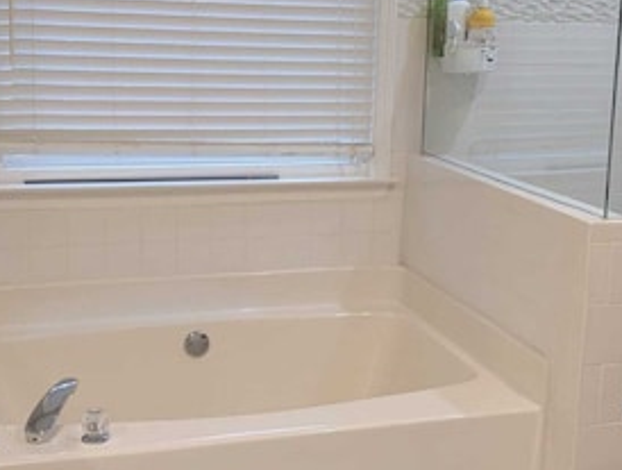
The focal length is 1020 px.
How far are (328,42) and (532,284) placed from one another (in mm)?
1148

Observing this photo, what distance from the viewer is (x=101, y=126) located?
10.6 ft

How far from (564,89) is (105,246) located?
4.96ft

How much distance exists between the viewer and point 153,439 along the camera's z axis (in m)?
2.43

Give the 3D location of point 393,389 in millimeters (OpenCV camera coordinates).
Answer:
(271, 500, 3331)

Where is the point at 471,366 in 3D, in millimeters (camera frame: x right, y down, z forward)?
(464, 379, 2954)

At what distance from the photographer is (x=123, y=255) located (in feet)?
10.8

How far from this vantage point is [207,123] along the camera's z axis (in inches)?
131

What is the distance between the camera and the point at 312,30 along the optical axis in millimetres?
3365

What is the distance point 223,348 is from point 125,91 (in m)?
0.88

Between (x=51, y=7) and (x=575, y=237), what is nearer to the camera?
(x=575, y=237)

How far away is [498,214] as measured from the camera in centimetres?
292

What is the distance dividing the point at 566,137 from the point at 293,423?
1.12 metres

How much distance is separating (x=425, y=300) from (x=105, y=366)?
105 centimetres

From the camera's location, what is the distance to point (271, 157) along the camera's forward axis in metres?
3.44

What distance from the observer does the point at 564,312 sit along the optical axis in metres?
2.61

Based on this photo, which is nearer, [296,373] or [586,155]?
[586,155]

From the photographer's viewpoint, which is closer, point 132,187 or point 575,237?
point 575,237

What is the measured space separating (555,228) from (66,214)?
5.00 feet

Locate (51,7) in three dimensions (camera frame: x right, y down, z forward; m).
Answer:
(-0.79, -0.70, 3.10)

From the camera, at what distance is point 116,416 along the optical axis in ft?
10.5
